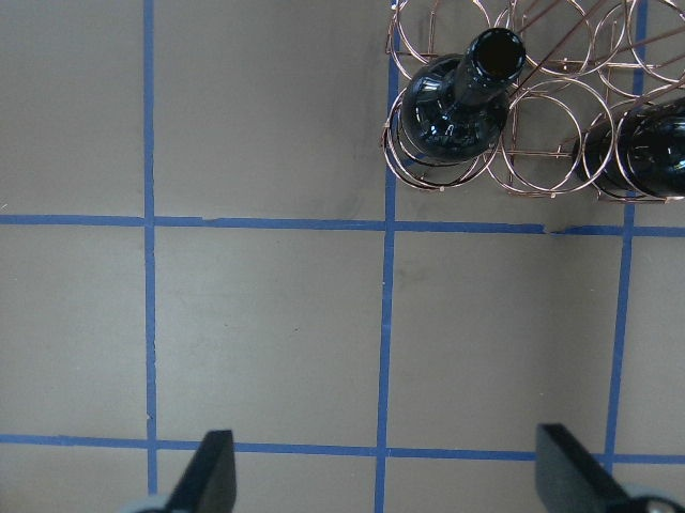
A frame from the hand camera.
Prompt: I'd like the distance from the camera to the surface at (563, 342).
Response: 20.0 inches

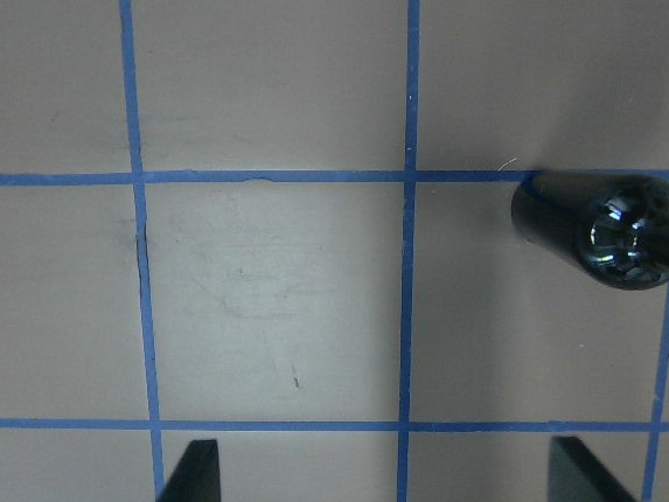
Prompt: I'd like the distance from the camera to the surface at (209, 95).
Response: 18.5 inches

